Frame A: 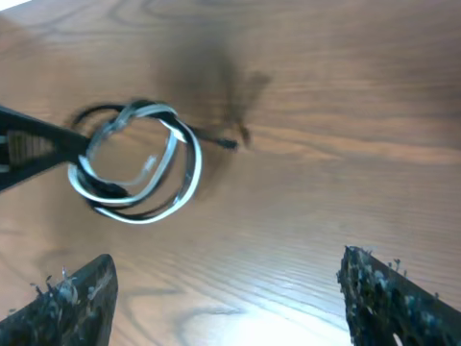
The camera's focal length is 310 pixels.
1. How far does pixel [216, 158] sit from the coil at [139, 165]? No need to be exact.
approx. 13 centimetres
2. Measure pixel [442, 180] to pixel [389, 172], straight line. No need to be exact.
approx. 4 centimetres
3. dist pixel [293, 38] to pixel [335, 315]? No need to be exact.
approx. 32 centimetres
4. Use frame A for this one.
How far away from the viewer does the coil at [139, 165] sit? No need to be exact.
approx. 46 centimetres
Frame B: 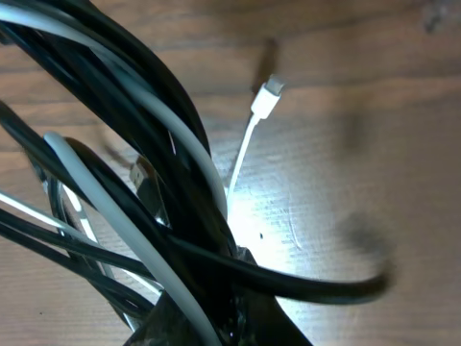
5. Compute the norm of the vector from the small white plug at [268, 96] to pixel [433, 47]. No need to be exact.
approx. 9 centimetres
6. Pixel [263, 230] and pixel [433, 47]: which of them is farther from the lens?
pixel [263, 230]
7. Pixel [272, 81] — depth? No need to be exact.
approx. 17 centimetres
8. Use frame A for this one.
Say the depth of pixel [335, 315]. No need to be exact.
approx. 30 centimetres
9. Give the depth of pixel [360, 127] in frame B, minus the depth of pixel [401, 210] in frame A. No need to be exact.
-12 centimetres
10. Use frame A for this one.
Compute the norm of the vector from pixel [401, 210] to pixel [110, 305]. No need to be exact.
approx. 28 centimetres
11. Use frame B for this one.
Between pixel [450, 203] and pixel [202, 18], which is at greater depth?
pixel [450, 203]
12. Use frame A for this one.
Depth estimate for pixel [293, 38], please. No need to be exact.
approx. 39 centimetres
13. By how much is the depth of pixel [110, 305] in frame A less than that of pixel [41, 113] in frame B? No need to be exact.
8 centimetres
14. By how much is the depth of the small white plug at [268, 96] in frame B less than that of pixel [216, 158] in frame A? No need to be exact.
23 centimetres
